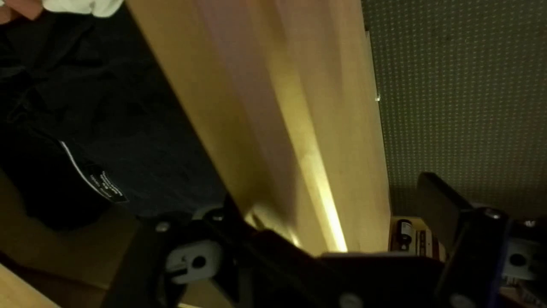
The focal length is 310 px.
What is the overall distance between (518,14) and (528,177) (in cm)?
75.1

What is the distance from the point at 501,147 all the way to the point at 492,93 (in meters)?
0.28

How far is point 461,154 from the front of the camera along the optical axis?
1.45 metres

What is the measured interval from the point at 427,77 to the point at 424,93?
0.07 m

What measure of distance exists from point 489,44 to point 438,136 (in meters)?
0.43

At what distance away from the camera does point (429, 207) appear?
0.15 metres

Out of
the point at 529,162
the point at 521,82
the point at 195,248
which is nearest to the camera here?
the point at 195,248

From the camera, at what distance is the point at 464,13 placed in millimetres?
1106

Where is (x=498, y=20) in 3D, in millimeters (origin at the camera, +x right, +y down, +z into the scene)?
(771, -466, 1086)

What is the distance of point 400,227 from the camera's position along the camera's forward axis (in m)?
1.78

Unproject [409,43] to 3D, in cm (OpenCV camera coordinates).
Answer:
(52.3, -43.7, 122.8)

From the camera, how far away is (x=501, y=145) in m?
1.36

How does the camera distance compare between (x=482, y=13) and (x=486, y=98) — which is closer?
(x=482, y=13)

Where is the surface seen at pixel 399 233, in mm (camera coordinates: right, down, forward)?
(699, 441, 1770)

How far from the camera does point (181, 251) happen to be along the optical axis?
0.11 metres

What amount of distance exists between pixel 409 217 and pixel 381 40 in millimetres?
1049

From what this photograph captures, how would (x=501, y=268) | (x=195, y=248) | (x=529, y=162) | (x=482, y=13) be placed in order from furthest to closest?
(x=529, y=162) > (x=482, y=13) > (x=195, y=248) > (x=501, y=268)

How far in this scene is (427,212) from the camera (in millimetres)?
151

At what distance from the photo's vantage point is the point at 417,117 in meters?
1.41

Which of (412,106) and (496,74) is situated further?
(412,106)

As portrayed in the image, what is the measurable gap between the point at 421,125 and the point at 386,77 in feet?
0.93

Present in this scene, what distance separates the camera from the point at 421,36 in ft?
3.93

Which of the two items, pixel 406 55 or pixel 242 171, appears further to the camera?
pixel 406 55
